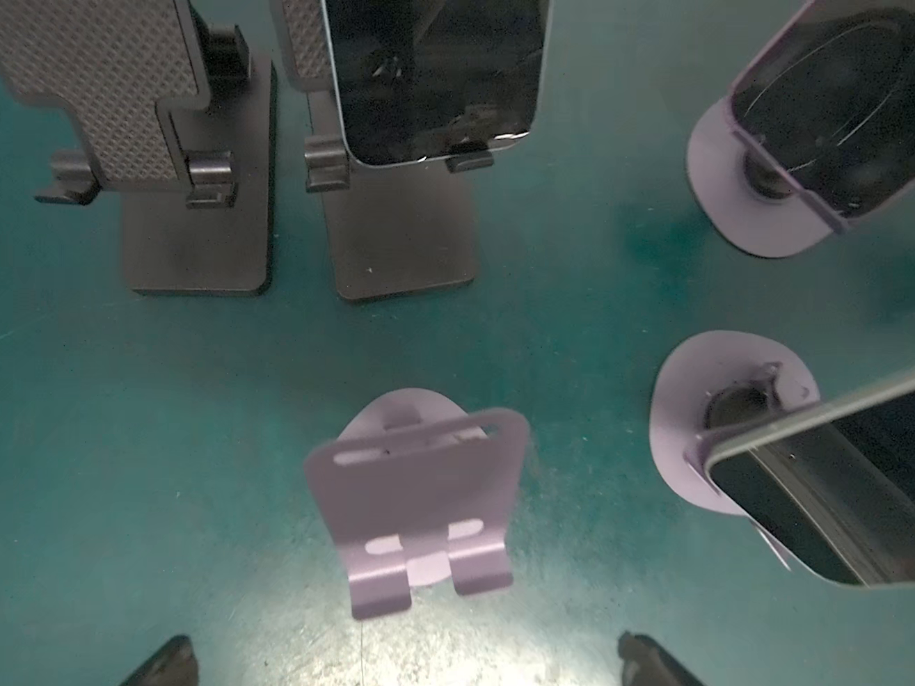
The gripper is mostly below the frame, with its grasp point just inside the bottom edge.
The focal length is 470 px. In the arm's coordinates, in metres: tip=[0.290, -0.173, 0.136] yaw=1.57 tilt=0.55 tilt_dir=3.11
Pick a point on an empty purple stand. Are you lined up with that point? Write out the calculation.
Empty purple stand: pixel (415, 506)
Spot straight below the gripper: (397, 571)
Error right in the picture: about 0.005 m
Error up in the picture: about 0.025 m
Picture right, in the arm's axes = (cos(yaw), sin(yaw)) = (cos(1.57), sin(1.57)) = (0.001, 1.000)
Picture up, in the arm's axes = (-sin(yaw), cos(yaw)) = (-1.000, 0.001)
Move = error right * picture right + error up * picture up = 0.005 * (0.001, 1.000) + 0.025 * (-1.000, 0.001) = (-0.025, 0.005) m
New position = tip + move = (0.290, -0.173) + (-0.025, 0.005) = (0.265, -0.168) m
Length of the move = sqrt((-0.025)^2 + 0.005^2) = 0.025 m
Lined up (within 0.02 m)? 0.025 >= 0.02, so no
